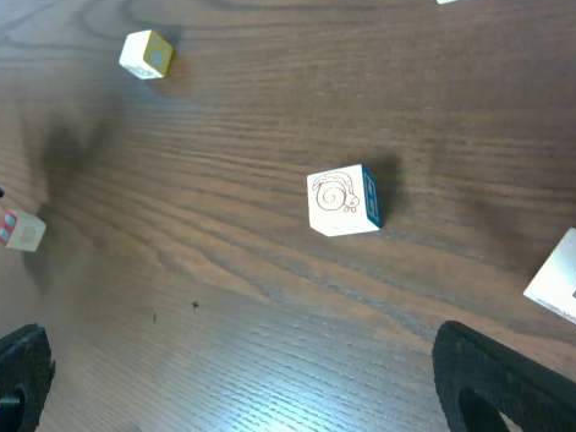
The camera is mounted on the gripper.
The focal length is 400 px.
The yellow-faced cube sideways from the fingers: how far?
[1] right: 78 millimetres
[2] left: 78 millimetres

[2]

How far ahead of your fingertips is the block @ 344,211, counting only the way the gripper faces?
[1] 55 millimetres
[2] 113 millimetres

[2]

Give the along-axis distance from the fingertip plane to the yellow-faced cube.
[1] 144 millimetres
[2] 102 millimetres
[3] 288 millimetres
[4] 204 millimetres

[3]

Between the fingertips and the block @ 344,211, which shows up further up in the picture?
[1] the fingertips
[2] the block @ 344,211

[2]

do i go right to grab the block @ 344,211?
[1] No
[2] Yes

[2]

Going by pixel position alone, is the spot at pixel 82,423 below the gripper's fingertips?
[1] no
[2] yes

[2]

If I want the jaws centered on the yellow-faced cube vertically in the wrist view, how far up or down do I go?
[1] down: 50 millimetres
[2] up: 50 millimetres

[2]

